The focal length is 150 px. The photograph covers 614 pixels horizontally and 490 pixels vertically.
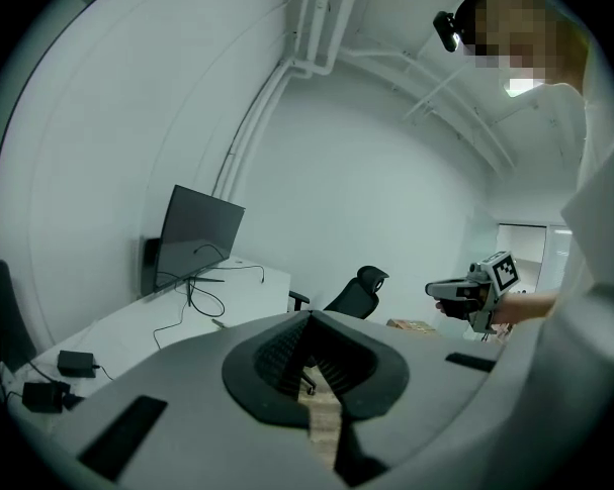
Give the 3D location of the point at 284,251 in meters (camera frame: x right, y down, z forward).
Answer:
(-0.217, 0.060, 1.477)

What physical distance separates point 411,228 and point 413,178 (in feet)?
2.052

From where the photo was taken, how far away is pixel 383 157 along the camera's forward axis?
146.7 centimetres

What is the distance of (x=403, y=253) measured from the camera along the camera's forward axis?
163.0 cm

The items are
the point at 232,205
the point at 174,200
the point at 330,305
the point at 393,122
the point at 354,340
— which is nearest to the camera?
the point at 354,340

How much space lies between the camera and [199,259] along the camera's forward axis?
0.631 metres

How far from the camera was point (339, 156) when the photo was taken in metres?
1.415

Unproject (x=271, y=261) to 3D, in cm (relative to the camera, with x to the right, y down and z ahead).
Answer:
(-34.7, 16.0, 147.5)

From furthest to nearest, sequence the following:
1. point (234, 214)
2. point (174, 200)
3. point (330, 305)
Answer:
point (330, 305), point (234, 214), point (174, 200)

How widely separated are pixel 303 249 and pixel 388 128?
1.775 m

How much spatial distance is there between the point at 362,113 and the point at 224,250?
2017 millimetres

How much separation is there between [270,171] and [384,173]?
123.3 centimetres

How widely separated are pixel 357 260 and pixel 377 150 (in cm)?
126.8

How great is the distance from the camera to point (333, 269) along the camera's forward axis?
61.39 inches

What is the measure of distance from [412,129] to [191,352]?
2.551 m

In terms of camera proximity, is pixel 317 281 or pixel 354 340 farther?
pixel 317 281

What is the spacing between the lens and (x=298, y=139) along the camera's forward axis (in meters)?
1.346

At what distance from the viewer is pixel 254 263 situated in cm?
140.0

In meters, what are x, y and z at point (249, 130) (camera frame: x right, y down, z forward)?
(-0.433, -0.844, 0.930)

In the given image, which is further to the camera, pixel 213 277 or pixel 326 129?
pixel 326 129

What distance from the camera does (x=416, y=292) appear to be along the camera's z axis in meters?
1.728

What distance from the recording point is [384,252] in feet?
5.253

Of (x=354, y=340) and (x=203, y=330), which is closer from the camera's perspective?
(x=354, y=340)
